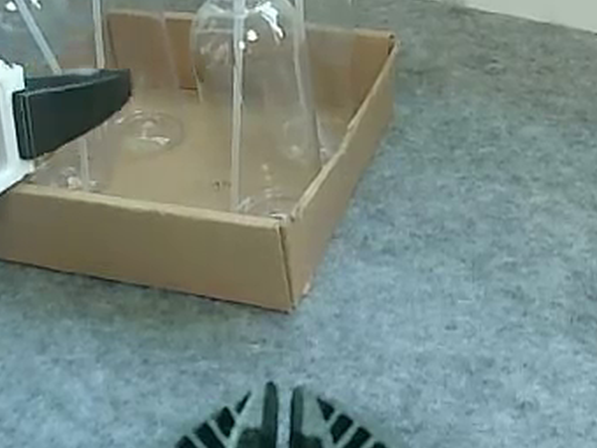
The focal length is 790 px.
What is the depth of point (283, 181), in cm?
32.7
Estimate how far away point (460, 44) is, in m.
0.443
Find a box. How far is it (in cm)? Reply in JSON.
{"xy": [160, 238], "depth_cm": 28.1}
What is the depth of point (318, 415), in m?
0.115
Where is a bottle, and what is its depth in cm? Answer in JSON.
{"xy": [250, 39], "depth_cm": 26.4}
